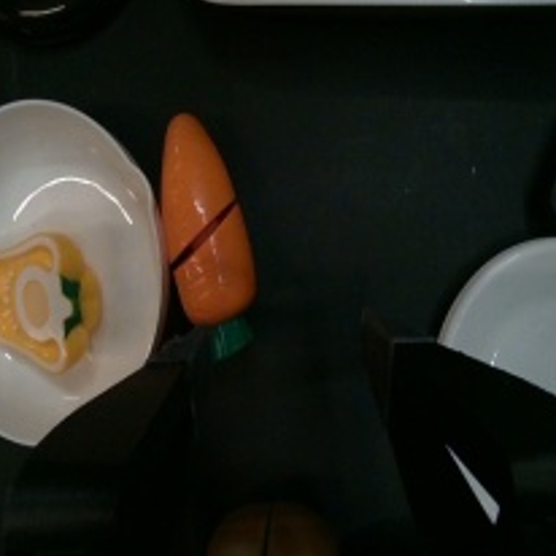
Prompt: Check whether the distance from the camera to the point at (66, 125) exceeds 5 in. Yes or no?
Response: yes

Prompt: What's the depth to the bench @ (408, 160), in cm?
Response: 20.6 cm

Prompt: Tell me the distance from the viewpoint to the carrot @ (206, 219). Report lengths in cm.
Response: 17.5 cm

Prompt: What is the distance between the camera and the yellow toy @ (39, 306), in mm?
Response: 190 mm

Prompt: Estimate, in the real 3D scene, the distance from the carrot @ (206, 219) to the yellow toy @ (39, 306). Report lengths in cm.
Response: 8.6 cm

